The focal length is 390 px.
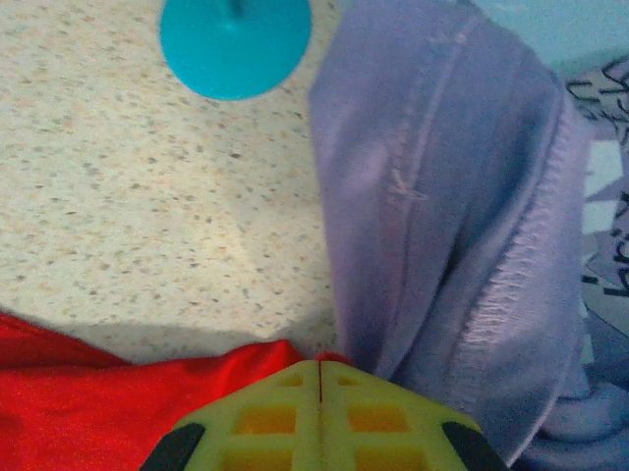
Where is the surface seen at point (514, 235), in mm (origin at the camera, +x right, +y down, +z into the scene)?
(41, -1, 79)

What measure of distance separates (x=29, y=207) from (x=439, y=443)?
205 mm

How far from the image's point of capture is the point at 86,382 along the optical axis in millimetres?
160

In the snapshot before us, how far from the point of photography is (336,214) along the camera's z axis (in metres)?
0.099

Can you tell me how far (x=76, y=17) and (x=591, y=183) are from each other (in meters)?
0.237

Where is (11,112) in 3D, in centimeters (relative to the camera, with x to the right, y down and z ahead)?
(-15.0, -6.3, 18.8)

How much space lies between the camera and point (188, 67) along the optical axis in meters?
0.184

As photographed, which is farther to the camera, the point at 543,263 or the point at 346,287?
the point at 346,287

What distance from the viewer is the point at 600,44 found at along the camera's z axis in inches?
6.76

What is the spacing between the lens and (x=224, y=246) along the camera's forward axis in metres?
0.177

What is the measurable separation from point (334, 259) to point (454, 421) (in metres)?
0.050

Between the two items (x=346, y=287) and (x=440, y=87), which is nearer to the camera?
(x=440, y=87)

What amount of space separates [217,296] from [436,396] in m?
0.114

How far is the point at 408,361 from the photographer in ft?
0.304

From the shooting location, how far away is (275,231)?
0.177m

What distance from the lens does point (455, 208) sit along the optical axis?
0.276 feet

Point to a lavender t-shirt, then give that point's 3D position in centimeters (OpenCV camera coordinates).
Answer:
(443, 197), at (2.8, -0.9, 8.4)
